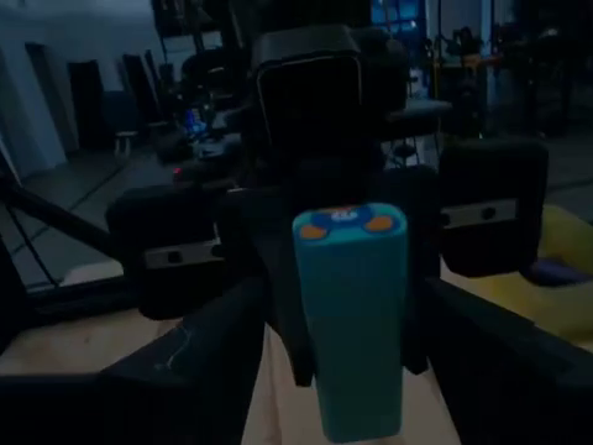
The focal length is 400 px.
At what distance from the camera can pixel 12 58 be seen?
435.9 cm

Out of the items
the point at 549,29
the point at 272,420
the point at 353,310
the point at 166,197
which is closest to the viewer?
the point at 353,310

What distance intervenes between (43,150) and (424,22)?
4431 mm

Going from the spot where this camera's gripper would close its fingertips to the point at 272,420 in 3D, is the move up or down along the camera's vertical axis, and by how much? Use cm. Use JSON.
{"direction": "down", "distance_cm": 15.3}

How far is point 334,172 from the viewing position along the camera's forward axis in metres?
0.184

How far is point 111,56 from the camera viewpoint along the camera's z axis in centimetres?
442.6

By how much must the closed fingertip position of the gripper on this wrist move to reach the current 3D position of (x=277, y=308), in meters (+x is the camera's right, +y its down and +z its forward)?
(-0.019, 0.008, 0.017)

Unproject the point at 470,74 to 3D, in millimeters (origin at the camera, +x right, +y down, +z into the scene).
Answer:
(1761, -1496, 4034)

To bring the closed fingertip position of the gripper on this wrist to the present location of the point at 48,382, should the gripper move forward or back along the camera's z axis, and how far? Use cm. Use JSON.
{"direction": "back", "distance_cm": 7.4}

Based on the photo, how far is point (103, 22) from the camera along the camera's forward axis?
170.57 inches

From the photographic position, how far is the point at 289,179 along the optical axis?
0.185 meters

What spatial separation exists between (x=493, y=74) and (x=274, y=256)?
4.569m

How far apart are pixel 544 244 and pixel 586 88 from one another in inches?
168.72

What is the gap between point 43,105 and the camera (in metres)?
4.617

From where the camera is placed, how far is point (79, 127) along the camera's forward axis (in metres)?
4.672

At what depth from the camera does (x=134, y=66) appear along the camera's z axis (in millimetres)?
4418

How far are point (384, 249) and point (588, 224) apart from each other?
0.467 m

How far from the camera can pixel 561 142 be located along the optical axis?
369.0 cm

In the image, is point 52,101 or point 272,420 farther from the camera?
point 52,101

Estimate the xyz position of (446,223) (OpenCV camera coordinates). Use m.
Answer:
(0.068, 0.000, 0.180)

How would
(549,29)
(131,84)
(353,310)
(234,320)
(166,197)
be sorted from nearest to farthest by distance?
(234,320), (353,310), (166,197), (549,29), (131,84)

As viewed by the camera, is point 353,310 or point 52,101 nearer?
point 353,310

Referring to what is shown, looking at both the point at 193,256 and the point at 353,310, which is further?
the point at 193,256

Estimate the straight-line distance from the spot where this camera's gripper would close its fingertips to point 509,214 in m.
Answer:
0.108

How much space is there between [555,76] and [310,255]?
15.429 feet

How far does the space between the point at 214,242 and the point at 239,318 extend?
0.105 m

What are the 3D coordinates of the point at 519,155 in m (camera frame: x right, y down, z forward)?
(0.093, -0.028, 0.166)
